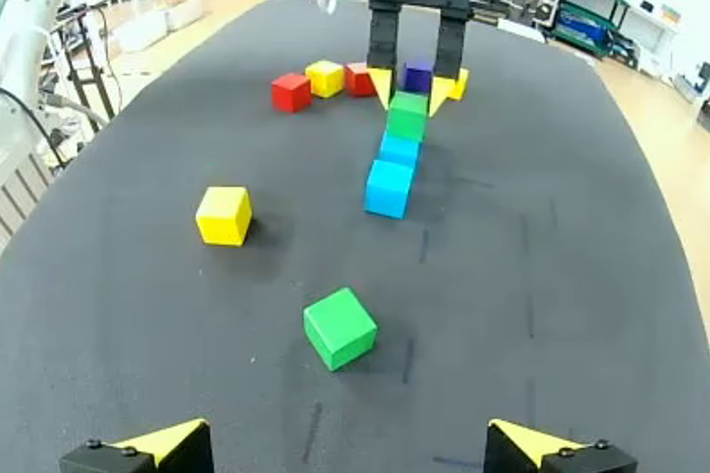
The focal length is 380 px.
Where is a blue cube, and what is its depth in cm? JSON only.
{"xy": [389, 184], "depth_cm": 26.6}
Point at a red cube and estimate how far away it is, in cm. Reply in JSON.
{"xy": [292, 89], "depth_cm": 33.4}
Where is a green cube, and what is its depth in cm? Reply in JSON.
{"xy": [340, 328], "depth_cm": 20.4}
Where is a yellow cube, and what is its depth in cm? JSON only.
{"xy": [225, 211], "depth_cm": 24.1}
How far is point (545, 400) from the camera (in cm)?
21.8
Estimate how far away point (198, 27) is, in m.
2.357
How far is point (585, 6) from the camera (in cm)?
255.4
